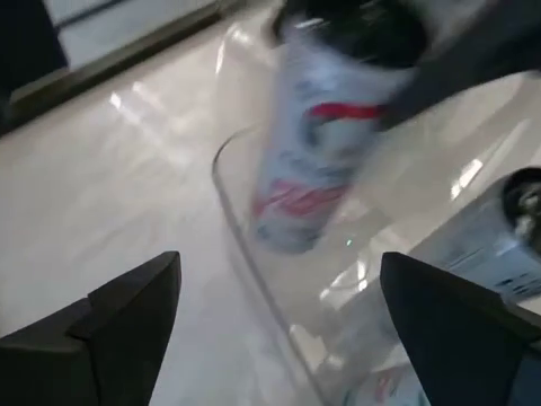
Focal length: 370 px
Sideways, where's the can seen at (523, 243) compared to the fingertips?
Close to 10.4 centimetres to the right.
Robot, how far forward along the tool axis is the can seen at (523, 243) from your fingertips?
Something like 4.3 centimetres.
